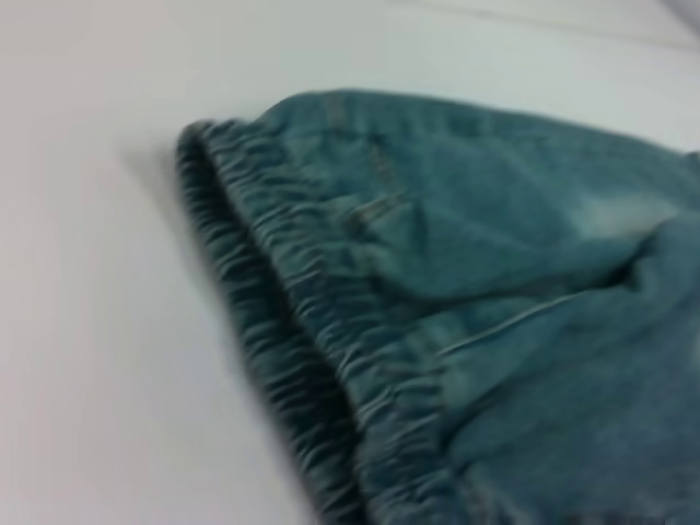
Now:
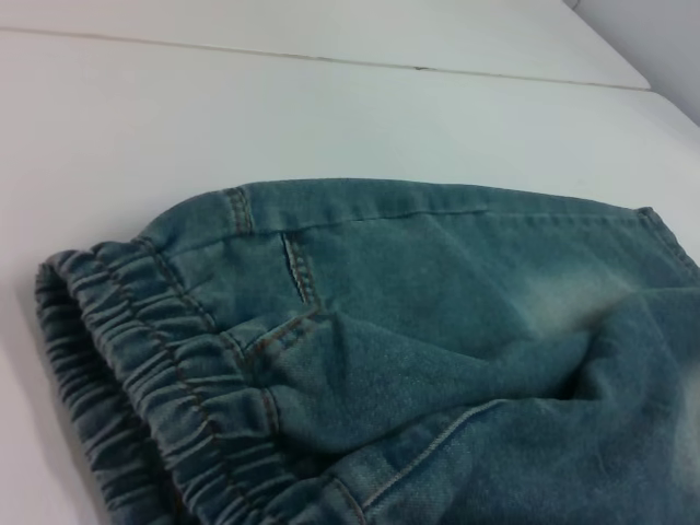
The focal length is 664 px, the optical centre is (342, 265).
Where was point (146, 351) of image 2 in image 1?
[267, 205]
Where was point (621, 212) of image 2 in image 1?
[672, 154]
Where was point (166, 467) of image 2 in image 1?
[285, 287]
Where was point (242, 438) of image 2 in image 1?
[343, 277]
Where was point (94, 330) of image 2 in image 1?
[228, 185]
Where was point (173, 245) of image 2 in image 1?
[285, 131]
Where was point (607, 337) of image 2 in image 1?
[655, 243]
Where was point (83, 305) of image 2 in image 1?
[220, 165]
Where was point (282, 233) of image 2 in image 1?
[368, 135]
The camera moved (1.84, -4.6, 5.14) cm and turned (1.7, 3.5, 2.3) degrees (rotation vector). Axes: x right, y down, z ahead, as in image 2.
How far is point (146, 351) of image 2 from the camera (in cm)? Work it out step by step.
Same point in image 1: (267, 205)
Lens distortion: small
With the camera's turn undone = (267, 205) rotated by (-1.7, -3.5, -2.3) degrees = (224, 228)
Disparity in y = 228 - 351 = -123 px
Pixels from centre = 228 - 265 = -37 px
Depth = (focal length × move down - pixels from centre × move ahead) / disparity = (664 × (-4.6) - (-37) × 5.14) / (-123) = (-3054.4 - (-190.18)) / (-123) = -2864.22 / (-123) = 23.3 cm
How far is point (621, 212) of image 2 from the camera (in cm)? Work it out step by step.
Same point in image 1: (672, 154)
Lens distortion: small
With the camera's turn undone = (672, 154) rotated by (-1.7, -3.5, -2.3) degrees = (617, 165)
Disparity in y = 165 - 212 = -47 px
Pixels from centre = 165 - 265 = -100 px
Depth = (focal length × move down - pixels from centre × move ahead) / disparity = (664 × (-4.6) - (-100) × 5.14) / (-47) = (-3054.4 - (-514)) / (-47) = -2540.4 / (-47) = 54.1 cm
